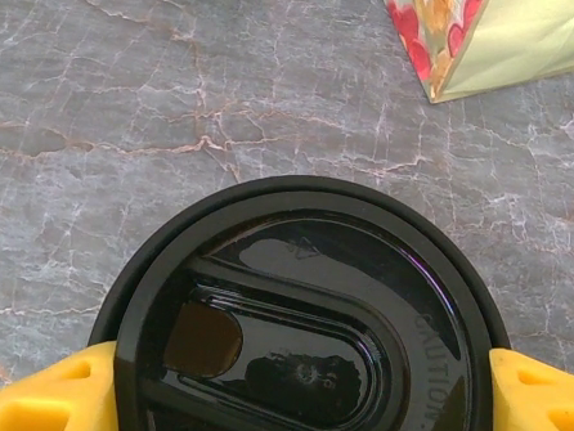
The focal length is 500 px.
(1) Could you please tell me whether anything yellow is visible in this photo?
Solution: Yes, there is.
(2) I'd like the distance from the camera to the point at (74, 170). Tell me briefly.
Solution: About 0.244m from the camera.
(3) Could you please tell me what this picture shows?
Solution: It shows a black lidded takeout cup between two yellow gripper fingers, above a grey marbled surface.
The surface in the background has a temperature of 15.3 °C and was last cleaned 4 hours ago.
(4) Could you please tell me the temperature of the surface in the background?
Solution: The surface has a temperature of 15.3 °C.
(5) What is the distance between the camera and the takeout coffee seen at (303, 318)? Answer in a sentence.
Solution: The depth is 0.106m.
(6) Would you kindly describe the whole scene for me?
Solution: A round black lid with a drinking opening and the word CAUTION on it fills the lower middle of the view, with a yellow gripper finger on each side. The surface behind it is grey with pale and brownish veins. In the top right corner is part of a pale yellow, paper-like item with a red and orange pattern on one side.
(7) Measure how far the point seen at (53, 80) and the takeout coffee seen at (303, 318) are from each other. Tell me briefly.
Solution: About 0.220m.
